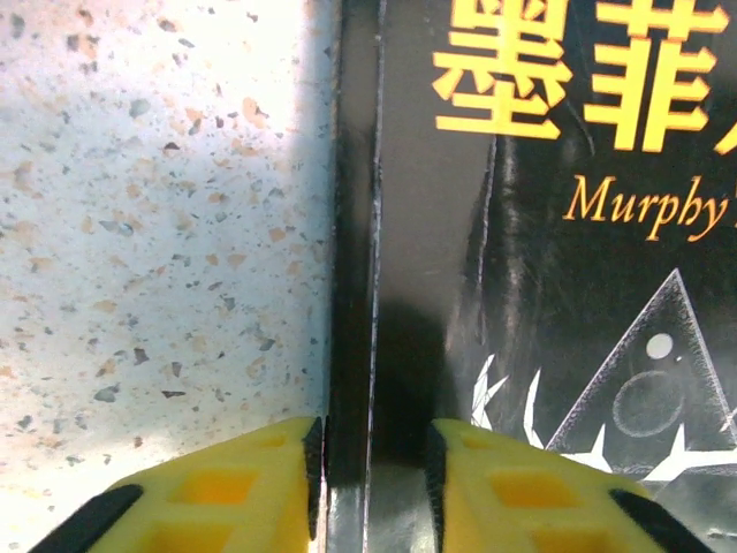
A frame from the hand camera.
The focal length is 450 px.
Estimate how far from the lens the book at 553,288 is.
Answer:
9.0 centimeters
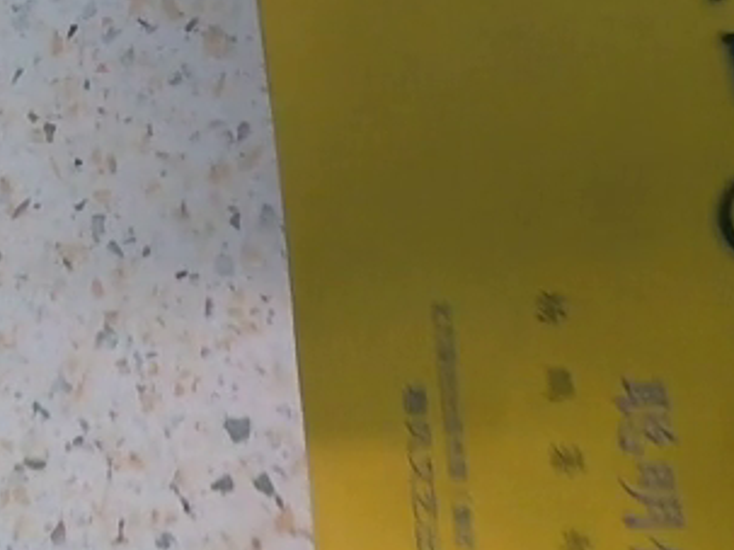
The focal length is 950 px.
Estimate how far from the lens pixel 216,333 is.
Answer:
13.7 centimeters
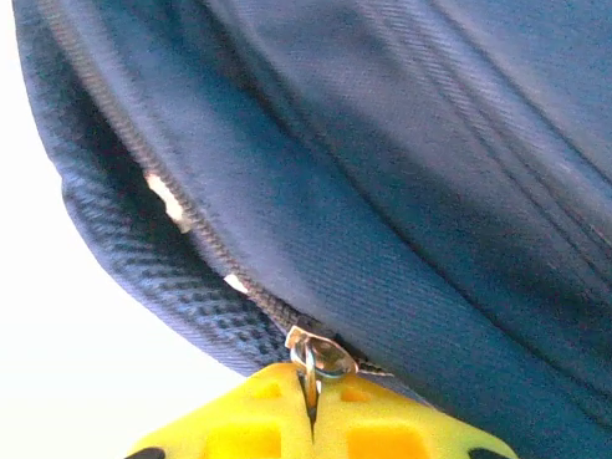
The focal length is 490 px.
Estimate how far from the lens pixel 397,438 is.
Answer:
7.2 centimeters
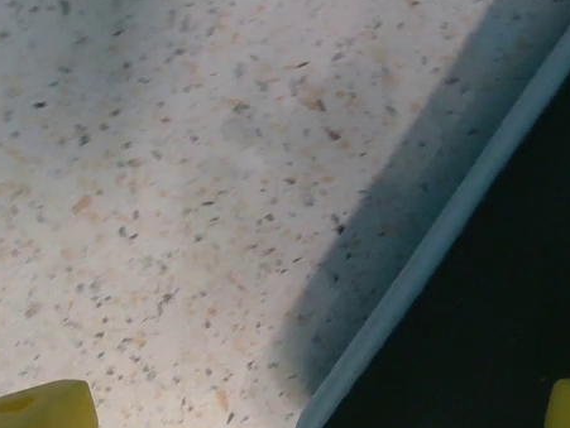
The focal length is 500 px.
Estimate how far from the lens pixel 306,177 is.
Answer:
14.3 centimeters
